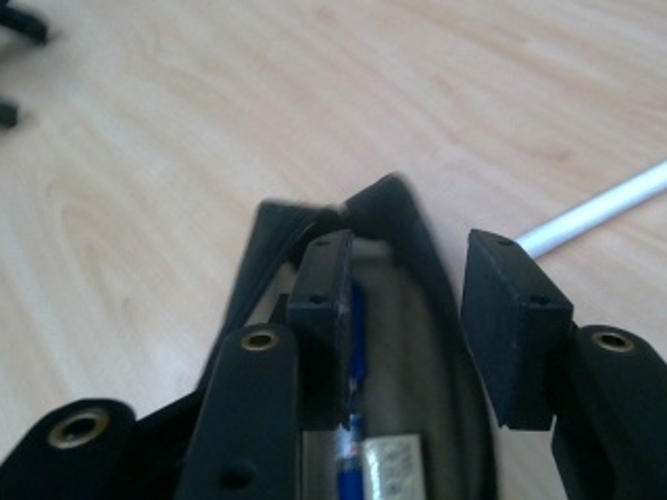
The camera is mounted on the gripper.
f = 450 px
Could you work out the distance between the small label at pixel column 394, row 463 and the spot at pixel column 620, row 326?
about 11.4 centimeters
What distance is the spot at pixel column 517, row 234 from the camera at?
about 22.0 centimeters
Which is nearest the camera out of the spot at pixel column 505, row 126 and the small label at pixel column 394, row 463?
the small label at pixel column 394, row 463
What's the z-distance of the spot at pixel column 620, row 326 from the camera?
about 18.9 centimeters
Estimate the distance that separates the spot at pixel column 230, row 115 and the spot at pixel column 530, row 46.
about 19.8 centimeters
Give me the depth of the spot at pixel column 530, row 46.
about 27.6 centimeters
